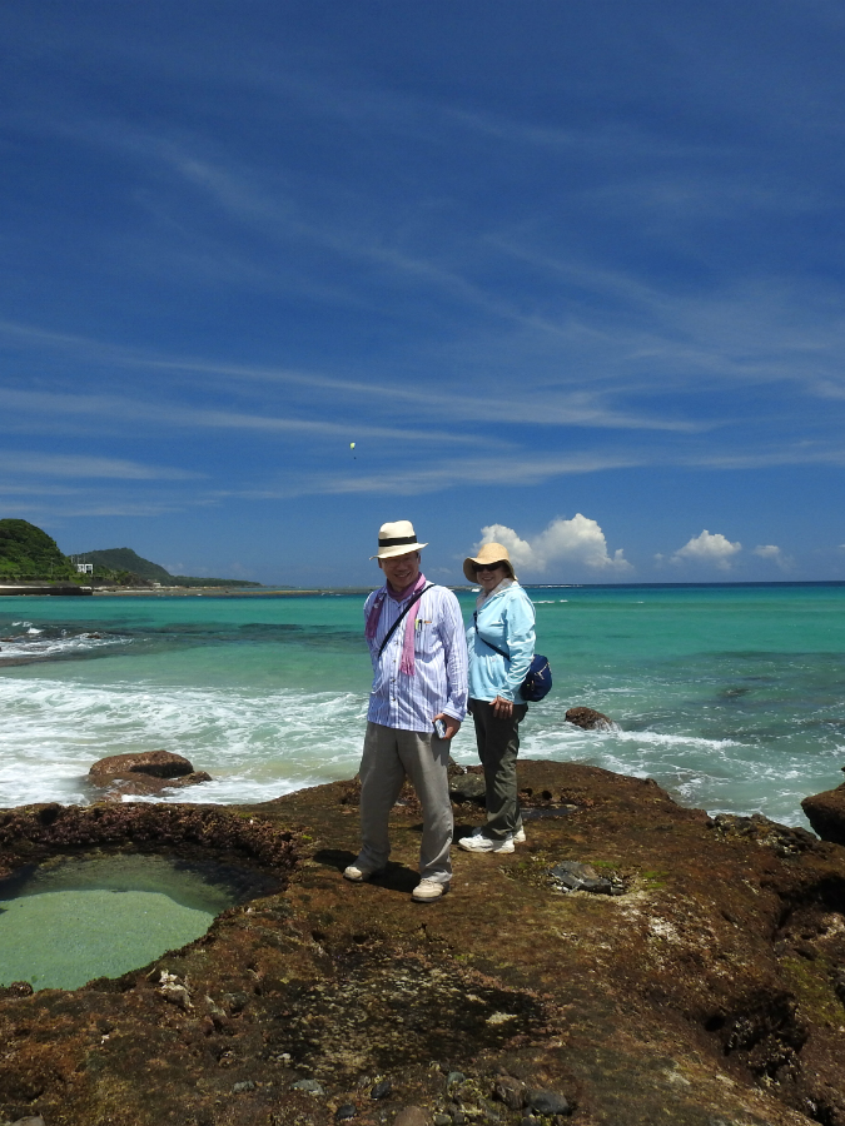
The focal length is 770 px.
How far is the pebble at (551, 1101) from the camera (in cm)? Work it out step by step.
Endpoints: (524, 1098), (572, 1107)
True size ≈ 18.5 cm
Size in the image = √((572 − 524)² + (1107 − 1098)²) = 49 px
Depth = focal length × true size ÷ size in the image = 770 × 18.5 ÷ 49 = 290.7 cm
